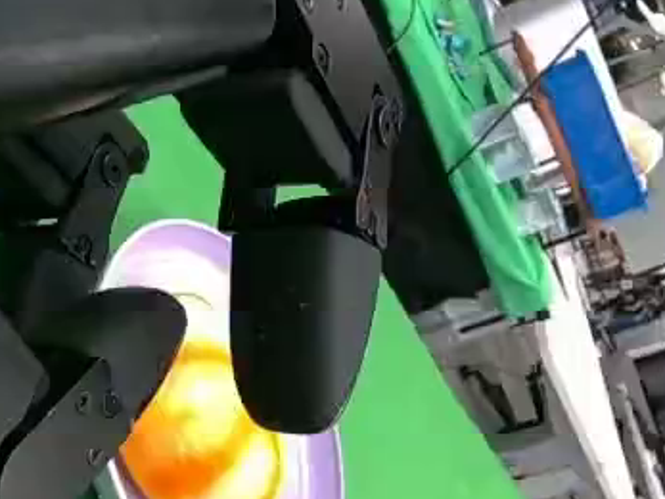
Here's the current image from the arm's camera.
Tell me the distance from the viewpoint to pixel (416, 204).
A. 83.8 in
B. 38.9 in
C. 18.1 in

B.

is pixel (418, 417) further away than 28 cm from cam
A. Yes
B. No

A.

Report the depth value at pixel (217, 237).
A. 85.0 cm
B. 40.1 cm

B.

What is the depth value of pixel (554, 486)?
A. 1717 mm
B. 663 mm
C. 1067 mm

A.

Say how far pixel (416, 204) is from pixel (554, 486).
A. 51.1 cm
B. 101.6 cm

B.

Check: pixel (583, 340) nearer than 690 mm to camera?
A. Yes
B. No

B.

